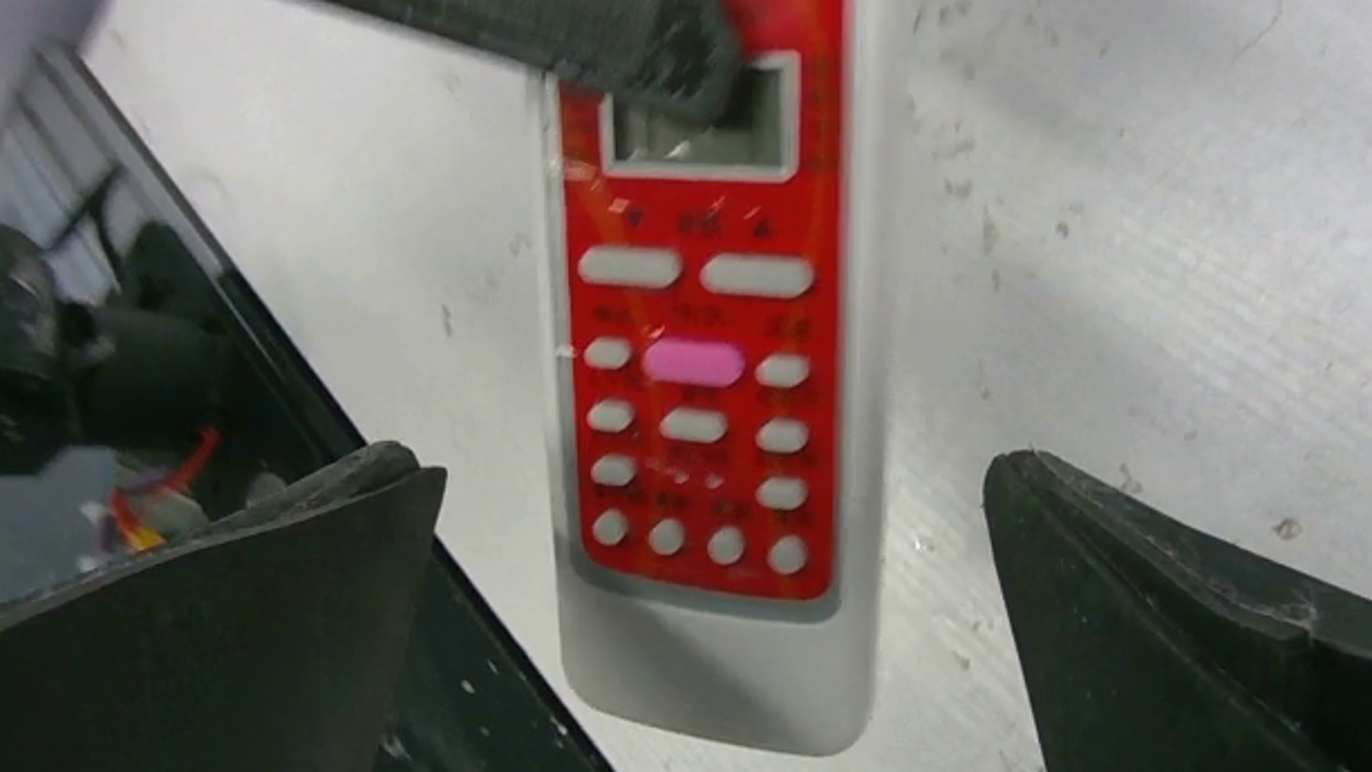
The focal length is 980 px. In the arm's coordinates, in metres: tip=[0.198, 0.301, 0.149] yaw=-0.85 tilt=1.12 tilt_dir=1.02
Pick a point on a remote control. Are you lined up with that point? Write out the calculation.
Remote control: pixel (715, 370)
Spot straight below the gripper: (707, 466)
Offset right in the image ≈ 0.007 m
Offset up in the image ≈ 0.012 m
Image right, in the arm's axes = (cos(yaw), sin(yaw)) = (cos(-0.85), sin(-0.85)) = (0.660, -0.751)
Image up, in the arm's axes = (-sin(yaw), cos(yaw)) = (0.751, 0.660)
Move = offset right · image right + offset up · image up = 0.007 · (0.660, -0.751) + 0.012 · (0.751, 0.660) = (0.014, 0.003) m
New position = tip + move = (0.198, 0.301) + (0.014, 0.003) = (0.212, 0.304) m
Length of the move = √(0.014² + 0.003²) = 0.014 m
Lined up (within 0.02 m)? 0.014 < 0.02, so yes
